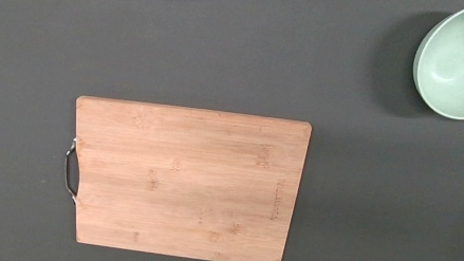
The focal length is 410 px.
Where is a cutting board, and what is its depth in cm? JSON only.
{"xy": [186, 194], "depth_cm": 61.8}
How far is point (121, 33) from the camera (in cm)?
55.1
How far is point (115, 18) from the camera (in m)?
0.545
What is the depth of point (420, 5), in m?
0.507
